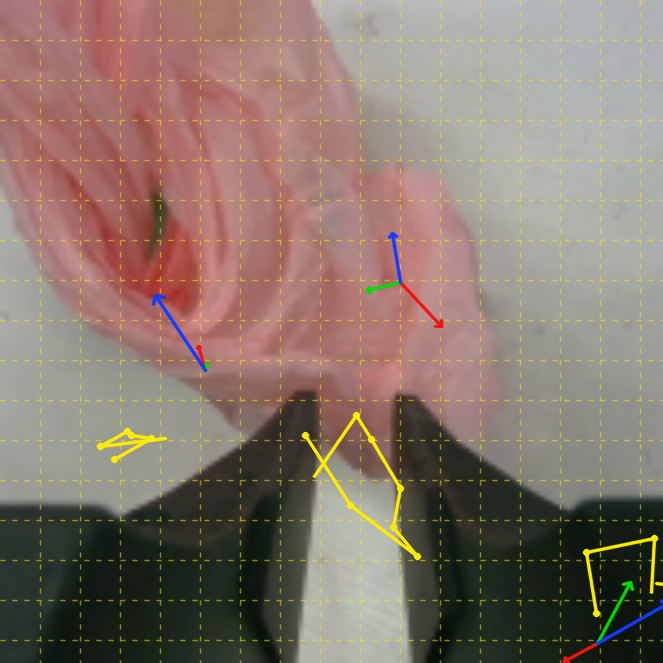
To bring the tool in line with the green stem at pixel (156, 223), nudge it left.
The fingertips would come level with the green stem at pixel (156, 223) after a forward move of 50 millimetres.
